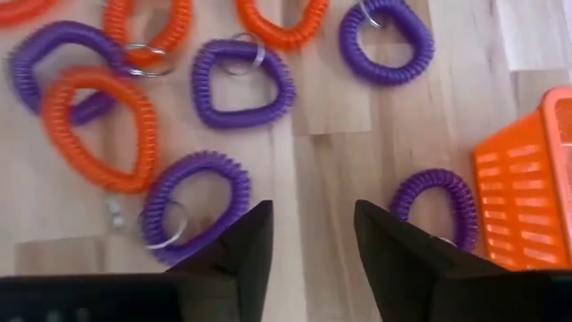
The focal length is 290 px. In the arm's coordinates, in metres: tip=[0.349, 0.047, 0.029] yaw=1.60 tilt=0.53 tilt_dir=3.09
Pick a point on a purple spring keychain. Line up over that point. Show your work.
Purple spring keychain: pixel (384, 75)
Going straight down, the gripper lands at: (307, 210)
Error right in the picture ≈ 0.041 m
Error up in the picture ≈ 0.072 m
Picture right, in the arm's axes = (cos(yaw), sin(yaw)) = (cos(1.60), sin(1.60)) = (-0.029, 1.000)
Picture up, in the arm's axes = (-sin(yaw), cos(yaw)) = (-1.000, -0.029)
Move = error right × picture right + error up × picture up = 0.041 × (-0.029, 1.000) + 0.072 × (-1.000, -0.029) = (-0.073, 0.039) m
Goal = tip + move = (0.349, 0.047) + (-0.073, 0.039) = (0.276, 0.086) m
Distance to move = √((-0.073)² + 0.039²) = 0.083 m
Lined up before moving (within 0.02 m)? 0.083 ≥ 0.02, so no
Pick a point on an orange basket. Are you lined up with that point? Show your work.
Orange basket: pixel (523, 162)
Going straight down, the gripper lands at: (307, 210)
Error right in the picture ≈ 0.087 m
Error up in the picture ≈ 0.020 m
Picture right, in the arm's axes = (cos(yaw), sin(yaw)) = (cos(1.60), sin(1.60)) = (-0.029, 1.000)
Picture up, in the arm's axes = (-sin(yaw), cos(yaw)) = (-1.000, -0.029)
Move = error right × picture right + error up × picture up = 0.087 × (-0.029, 1.000) + 0.020 × (-1.000, -0.029) = (-0.023, 0.086) m
Goal = tip + move = (0.349, 0.047) + (-0.023, 0.086) = (0.326, 0.133) m
Distance to move = √((-0.023)² + 0.086²) = 0.089 m
Lined up (within 0.02 m)? 0.089 ≥ 0.02, so no
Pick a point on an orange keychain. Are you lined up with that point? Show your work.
Orange keychain: pixel (282, 39)
Going straight down, the gripper lands at: (307, 210)
Error right in the picture ≈ -0.013 m
Error up in the picture ≈ 0.088 m
Picture right, in the arm's axes = (cos(yaw), sin(yaw)) = (cos(1.60), sin(1.60)) = (-0.029, 1.000)
Picture up, in the arm's axes = (-sin(yaw), cos(yaw)) = (-1.000, -0.029)
Move = error right × picture right + error up × picture up = -0.013 × (-0.029, 1.000) + 0.088 × (-1.000, -0.029) = (-0.088, -0.016) m
Goal = tip + move = (0.349, 0.047) + (-0.088, -0.016) = (0.261, 0.031) m
Distance to move = √((-0.088)² + (-0.016)²) = 0.089 m
Lined up (within 0.02 m)? 0.089 ≥ 0.02, so no
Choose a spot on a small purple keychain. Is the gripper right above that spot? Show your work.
Small purple keychain: pixel (221, 49)
Going straight down, the gripper lands at: (307, 210)
Error right in the picture ≈ -0.046 m
Error up in the picture ≈ 0.080 m
Picture right, in the arm's axes = (cos(yaw), sin(yaw)) = (cos(1.60), sin(1.60)) = (-0.029, 1.000)
Picture up, in the arm's axes = (-sin(yaw), cos(yaw)) = (-1.000, -0.029)
Move = error right × picture right + error up × picture up = -0.046 × (-0.029, 1.000) + 0.080 × (-1.000, -0.029) = (-0.079, -0.048) m
Goal = tip + move = (0.349, 0.047) + (-0.079, -0.048) = (0.270, -0.001) m
Distance to move = √((-0.079)² + (-0.048)²) = 0.092 m
Lined up (within 0.02 m)? 0.092 ≥ 0.02, so no
